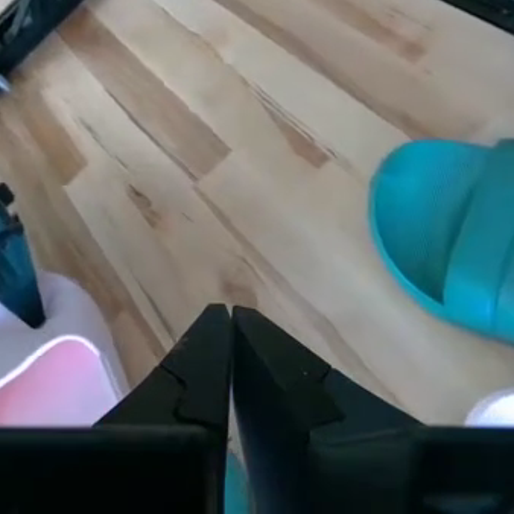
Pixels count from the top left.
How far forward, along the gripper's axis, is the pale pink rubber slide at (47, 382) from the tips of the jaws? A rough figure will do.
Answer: 18 centimetres
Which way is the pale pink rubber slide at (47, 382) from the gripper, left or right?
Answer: left
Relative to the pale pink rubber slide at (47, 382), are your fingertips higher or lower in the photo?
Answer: higher
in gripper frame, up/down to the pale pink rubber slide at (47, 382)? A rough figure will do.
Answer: 14 centimetres down
